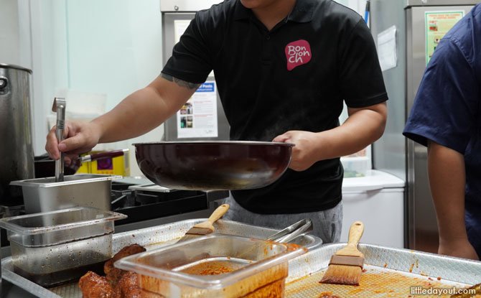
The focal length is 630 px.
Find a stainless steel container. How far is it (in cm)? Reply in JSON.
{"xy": [67, 192], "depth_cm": 126.7}
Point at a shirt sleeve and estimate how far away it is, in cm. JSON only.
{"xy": [360, 70], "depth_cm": 162.2}
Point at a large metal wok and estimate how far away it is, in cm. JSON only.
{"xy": [214, 164], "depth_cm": 105.9}
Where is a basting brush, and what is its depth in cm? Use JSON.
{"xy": [347, 261], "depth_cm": 127.3}
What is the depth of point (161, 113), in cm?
176.4
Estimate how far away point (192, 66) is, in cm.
177.7
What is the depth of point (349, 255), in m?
1.29
